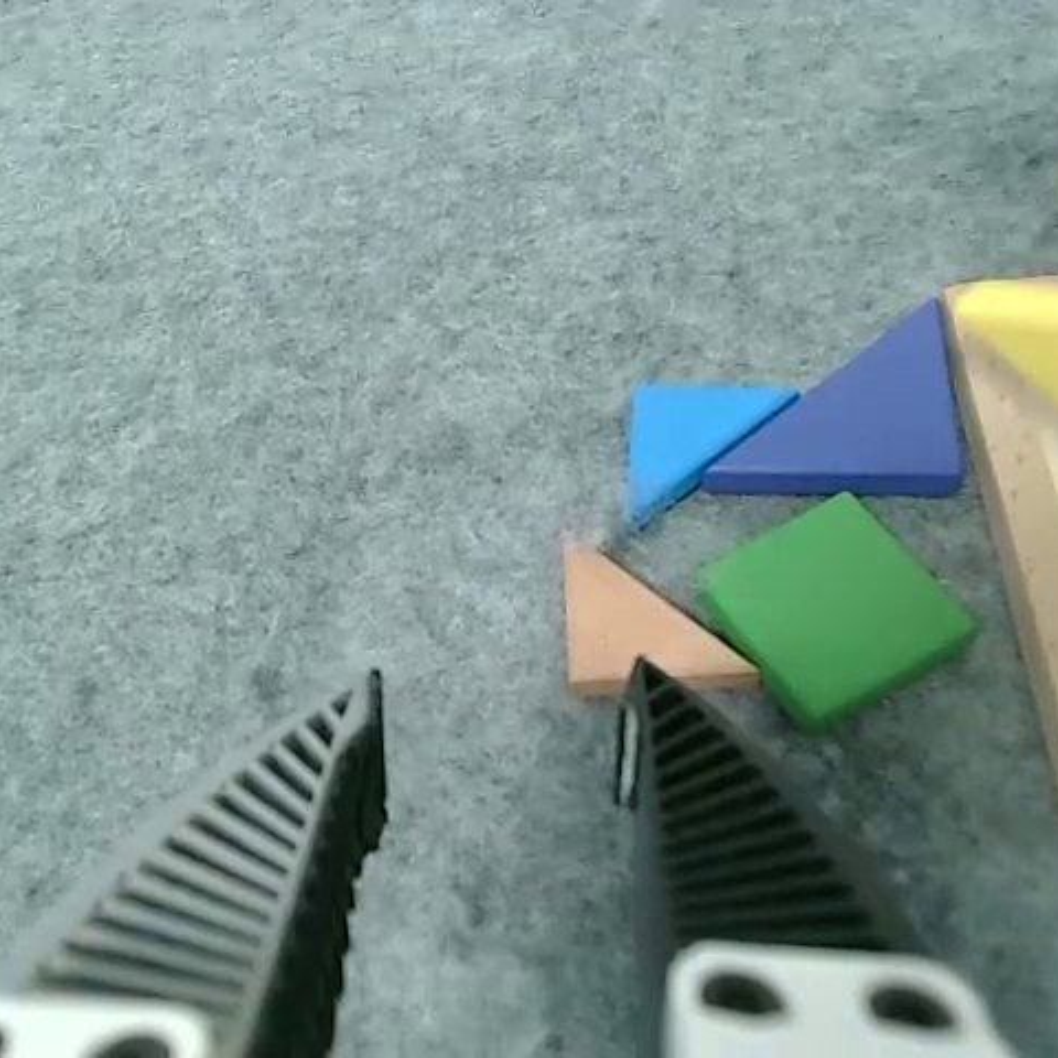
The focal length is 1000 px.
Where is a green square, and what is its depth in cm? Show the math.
Position in the image: (825, 600)
Endpoints: (789, 522), (883, 695)
Apparent size = √((883 − 789)² + (695 − 522)²) = 197 px
True size ≈ 3.3 cm
Distance = focal length × true size ÷ apparent size = 1000 × 3.3 ÷ 197 = 16.8 cm
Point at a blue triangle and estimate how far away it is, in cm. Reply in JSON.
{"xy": [688, 428], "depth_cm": 19.7}
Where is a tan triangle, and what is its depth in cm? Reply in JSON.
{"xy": [618, 618], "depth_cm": 17.8}
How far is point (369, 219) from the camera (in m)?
0.235
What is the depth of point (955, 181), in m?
0.230
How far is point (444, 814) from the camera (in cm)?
16.6
